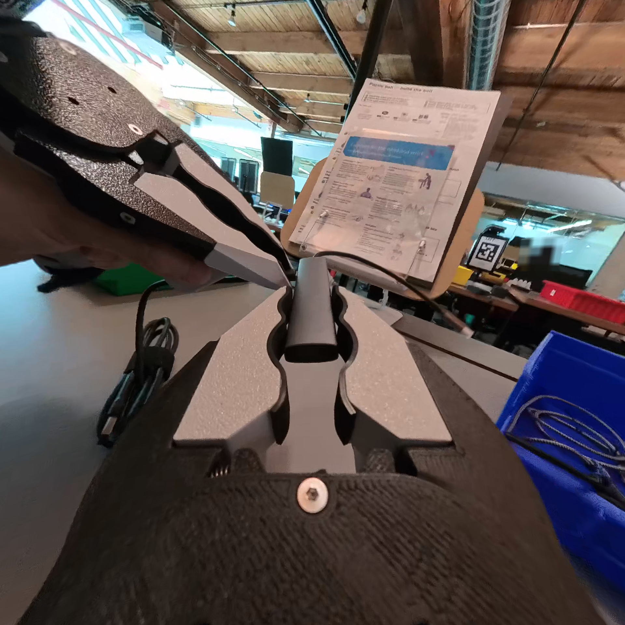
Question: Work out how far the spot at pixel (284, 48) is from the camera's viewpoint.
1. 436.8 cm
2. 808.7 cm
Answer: 1

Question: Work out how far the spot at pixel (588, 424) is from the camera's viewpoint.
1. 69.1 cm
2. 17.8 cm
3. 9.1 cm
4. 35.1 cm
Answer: 4

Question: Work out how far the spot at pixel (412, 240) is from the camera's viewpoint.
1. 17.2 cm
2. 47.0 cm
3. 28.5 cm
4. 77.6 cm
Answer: 2

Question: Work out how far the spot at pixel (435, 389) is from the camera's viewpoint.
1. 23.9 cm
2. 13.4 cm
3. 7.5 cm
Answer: 3

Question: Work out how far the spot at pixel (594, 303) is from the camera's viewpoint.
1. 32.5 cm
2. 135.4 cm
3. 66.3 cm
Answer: 2

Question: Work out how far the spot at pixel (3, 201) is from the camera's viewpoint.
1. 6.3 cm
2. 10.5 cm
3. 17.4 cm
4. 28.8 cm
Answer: 2

